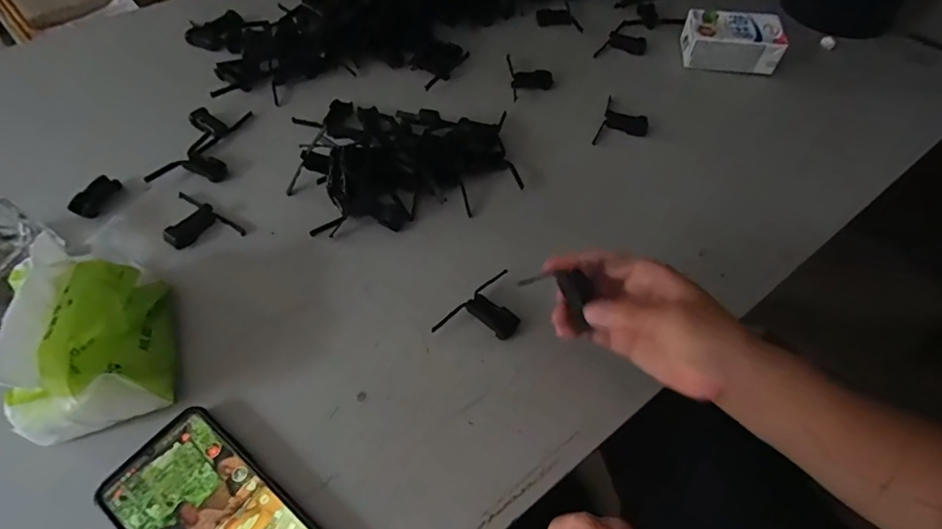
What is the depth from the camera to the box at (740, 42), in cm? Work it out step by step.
Edges: (679, 37), (788, 46)
True span across the view ≈ 13.2 cm
Span in pixels = √((788 − 679)² + (46 − 37)²) = 109 px
Focal length ≈ 500 px
Distance from the camera = focal length × true span / span in pixels = 500 × 13.2 / 109 = 60.6 cm
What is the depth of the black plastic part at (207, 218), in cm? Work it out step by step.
Edges: (163, 236), (246, 232)
True span across the view ≈ 7.6 cm
Span in pixels = √((246 − 163)² + (236 − 232)²) = 83 px
Distance from the camera = focal length × true span / span in pixels = 500 × 7.6 / 83 = 45.8 cm
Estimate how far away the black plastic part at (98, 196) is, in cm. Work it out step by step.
Edges: (110, 178), (78, 215)
True span across the view ≈ 4.6 cm
Span in pixels = √((110 − 78)² + (215 − 178)²) = 49 px
Distance from the camera = focal length × true span / span in pixels = 500 × 4.6 / 49 = 46.9 cm
